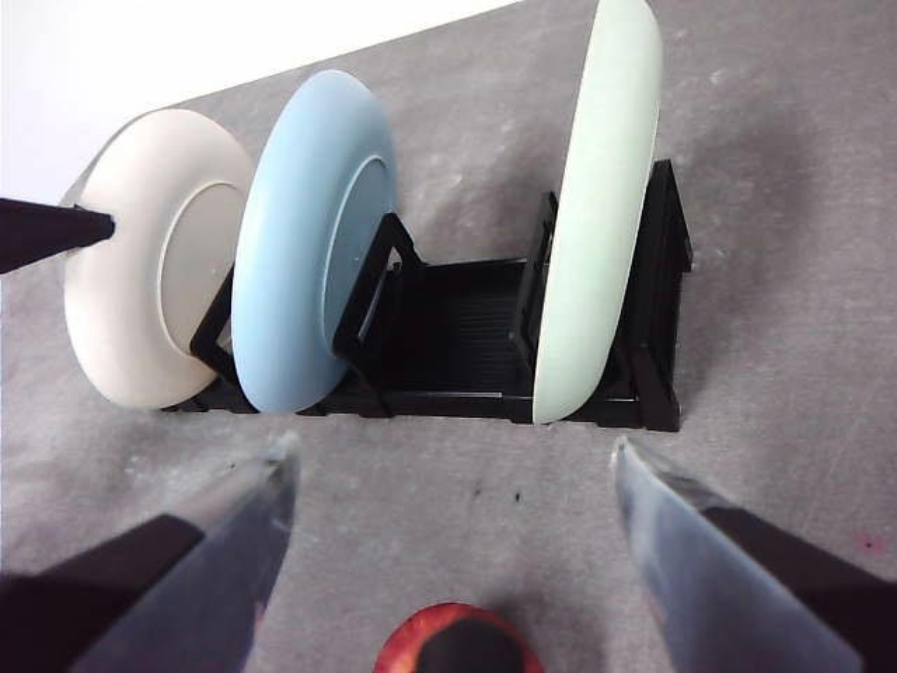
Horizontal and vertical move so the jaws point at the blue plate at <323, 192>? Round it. Left 0.06 metres; up 0.03 metres.
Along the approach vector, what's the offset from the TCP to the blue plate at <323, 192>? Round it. Approximately 0.19 metres.
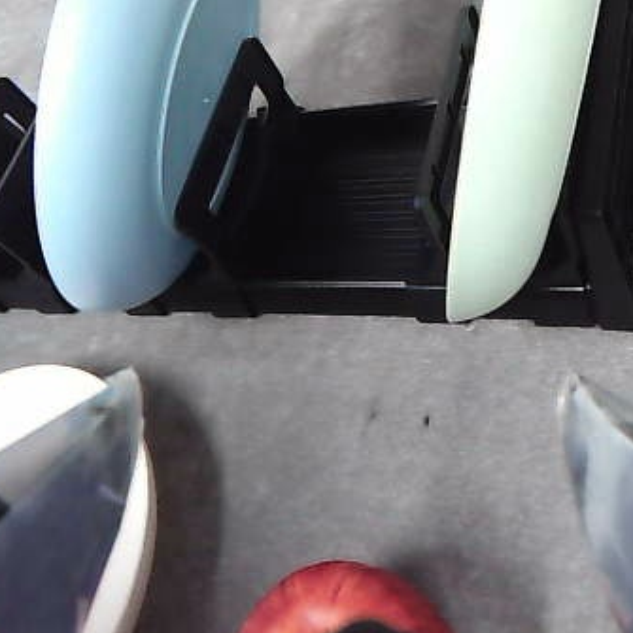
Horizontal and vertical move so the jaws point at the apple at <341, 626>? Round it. Left 0.00 metres; down 0.12 metres.
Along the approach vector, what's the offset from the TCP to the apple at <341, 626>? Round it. Approximately 0.07 metres.
